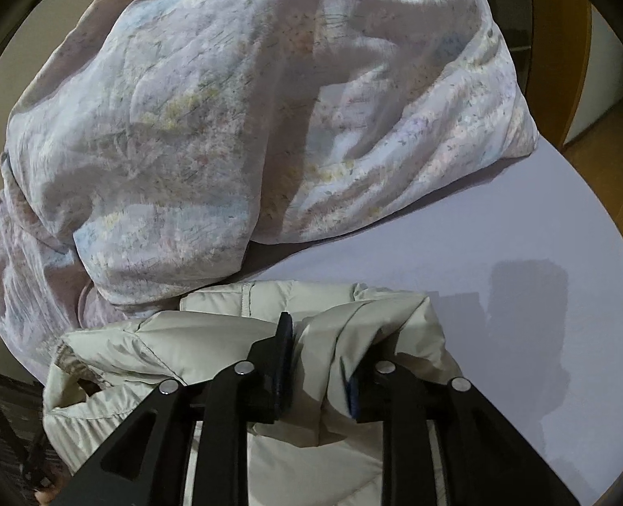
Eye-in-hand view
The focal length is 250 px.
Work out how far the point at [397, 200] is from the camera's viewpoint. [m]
Estimated at 0.246 m.

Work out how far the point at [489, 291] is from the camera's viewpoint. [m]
Estimated at 0.240 m.

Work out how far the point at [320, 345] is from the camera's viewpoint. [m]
Estimated at 0.090 m.

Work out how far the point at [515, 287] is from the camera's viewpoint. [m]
Estimated at 0.229 m.

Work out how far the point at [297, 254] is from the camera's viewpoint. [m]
Estimated at 0.288 m.

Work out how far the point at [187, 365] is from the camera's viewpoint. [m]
Estimated at 0.123 m.

